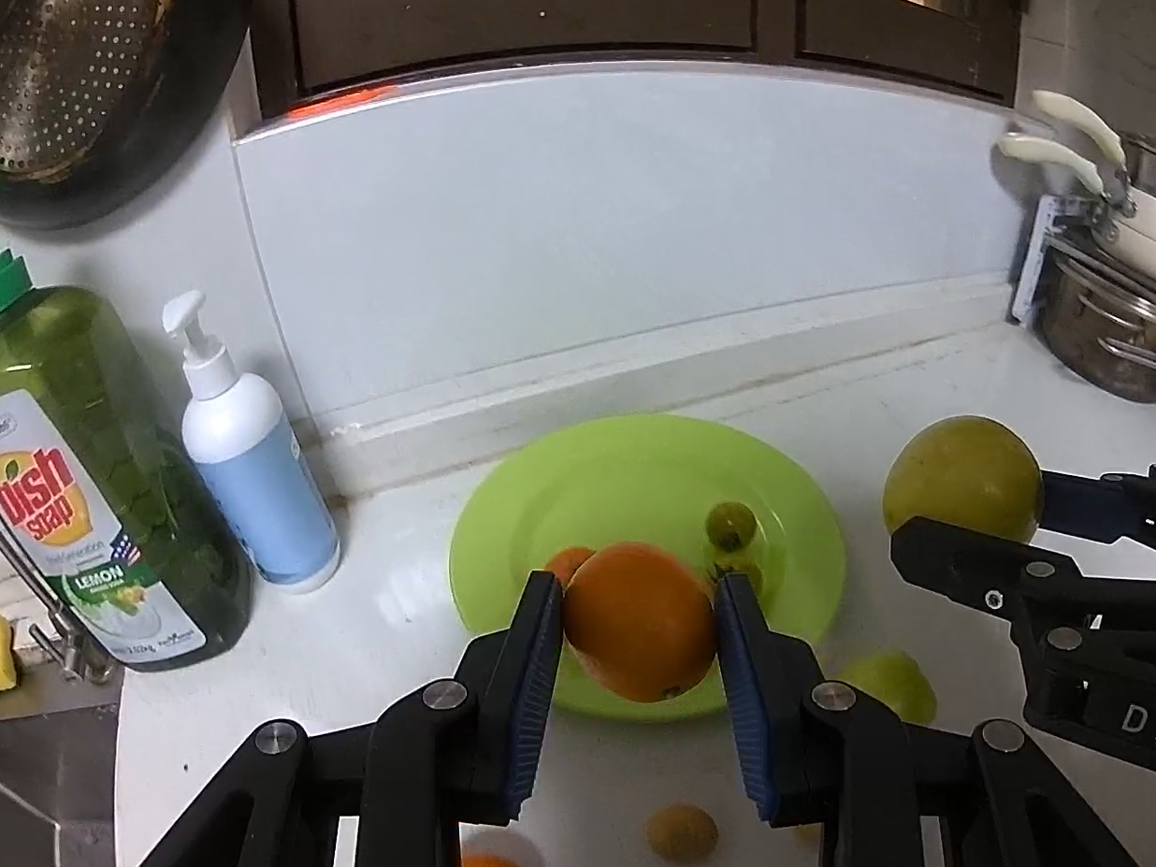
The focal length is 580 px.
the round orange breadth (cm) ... 2.9
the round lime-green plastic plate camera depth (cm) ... 37.8
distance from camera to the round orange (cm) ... 10.7
